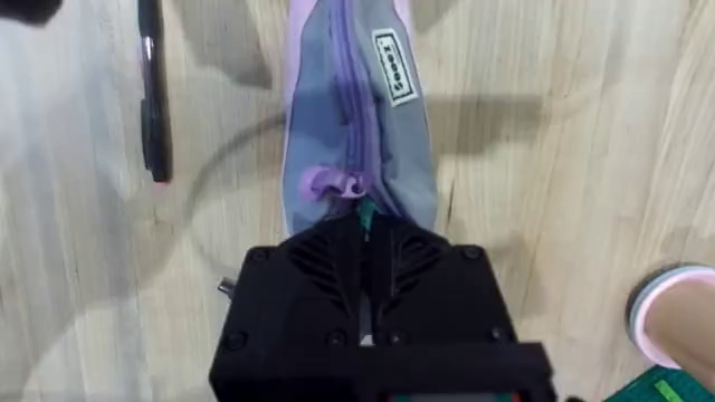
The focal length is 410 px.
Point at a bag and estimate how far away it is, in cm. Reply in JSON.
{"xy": [355, 158], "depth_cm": 20.0}
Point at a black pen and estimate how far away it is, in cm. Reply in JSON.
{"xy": [154, 116], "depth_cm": 27.0}
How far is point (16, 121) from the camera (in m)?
0.28
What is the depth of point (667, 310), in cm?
28.0
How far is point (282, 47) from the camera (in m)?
0.27
